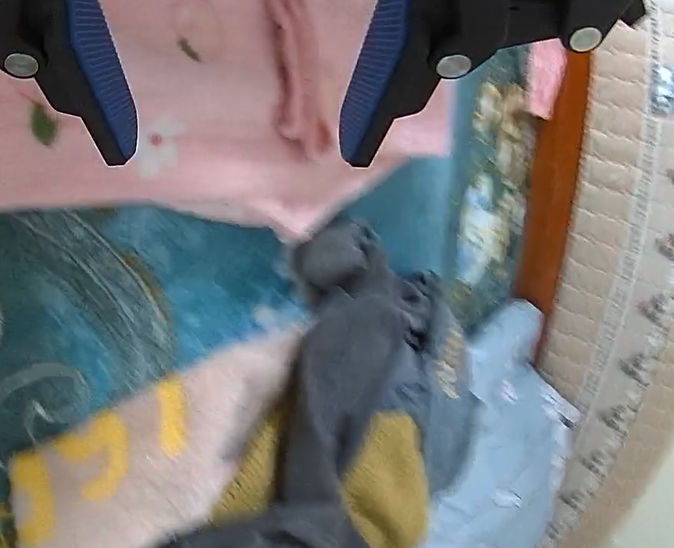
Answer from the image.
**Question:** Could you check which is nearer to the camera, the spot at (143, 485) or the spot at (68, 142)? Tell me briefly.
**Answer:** That would be the spot at (68, 142).

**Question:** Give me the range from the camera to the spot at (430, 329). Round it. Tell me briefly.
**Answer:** Close to 53cm.

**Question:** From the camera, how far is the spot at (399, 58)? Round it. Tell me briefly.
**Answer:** Looks like 8cm.

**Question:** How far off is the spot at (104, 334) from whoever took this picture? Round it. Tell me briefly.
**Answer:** Looks like 27cm.

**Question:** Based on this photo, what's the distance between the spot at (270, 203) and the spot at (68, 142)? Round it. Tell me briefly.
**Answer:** Best guess: 14cm.

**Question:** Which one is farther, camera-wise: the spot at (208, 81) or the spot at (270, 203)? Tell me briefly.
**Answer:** Probably the spot at (270, 203).

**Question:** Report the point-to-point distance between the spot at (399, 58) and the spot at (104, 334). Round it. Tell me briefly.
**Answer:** Roughly 25cm.

